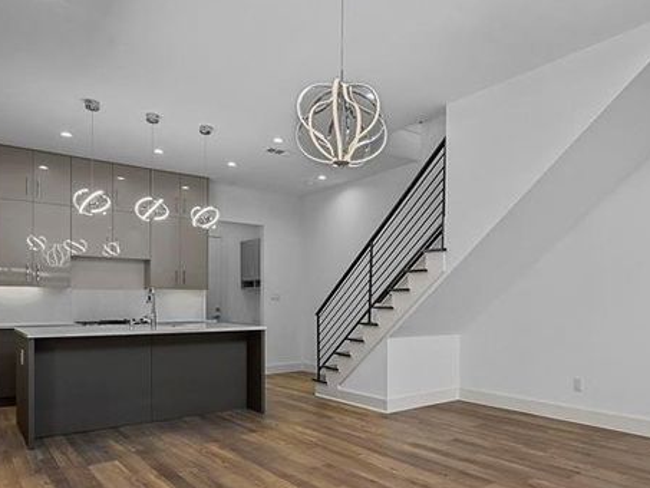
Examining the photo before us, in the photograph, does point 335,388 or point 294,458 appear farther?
point 335,388

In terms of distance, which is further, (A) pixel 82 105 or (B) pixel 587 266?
(A) pixel 82 105

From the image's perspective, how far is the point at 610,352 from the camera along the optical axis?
4.58 meters

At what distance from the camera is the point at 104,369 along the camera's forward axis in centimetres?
534

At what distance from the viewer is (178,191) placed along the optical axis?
8364mm

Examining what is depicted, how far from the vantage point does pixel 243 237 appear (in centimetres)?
979

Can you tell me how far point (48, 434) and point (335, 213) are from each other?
5.20 m

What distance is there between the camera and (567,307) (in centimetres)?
502

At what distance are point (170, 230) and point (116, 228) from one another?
0.68 meters

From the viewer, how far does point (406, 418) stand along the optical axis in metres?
5.31

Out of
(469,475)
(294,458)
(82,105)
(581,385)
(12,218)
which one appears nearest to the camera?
(469,475)

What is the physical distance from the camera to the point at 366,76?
4753 mm

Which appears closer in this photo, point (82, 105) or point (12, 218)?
point (82, 105)

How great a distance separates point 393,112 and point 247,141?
6.53 feet

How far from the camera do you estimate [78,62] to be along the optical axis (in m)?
4.90

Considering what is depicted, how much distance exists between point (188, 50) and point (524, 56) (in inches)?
102

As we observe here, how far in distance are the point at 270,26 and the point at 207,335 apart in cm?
317

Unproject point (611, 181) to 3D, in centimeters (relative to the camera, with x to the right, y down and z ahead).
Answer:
(265, -57, 463)

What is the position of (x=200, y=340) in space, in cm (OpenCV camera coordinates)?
(-123, 104, 584)

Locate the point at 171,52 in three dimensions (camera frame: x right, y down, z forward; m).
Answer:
(-1.11, -1.43, 4.60)

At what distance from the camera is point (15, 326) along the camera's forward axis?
7.30 m

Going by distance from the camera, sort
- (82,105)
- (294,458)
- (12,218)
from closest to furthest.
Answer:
1. (294,458)
2. (82,105)
3. (12,218)

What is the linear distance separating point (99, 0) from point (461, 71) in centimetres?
261
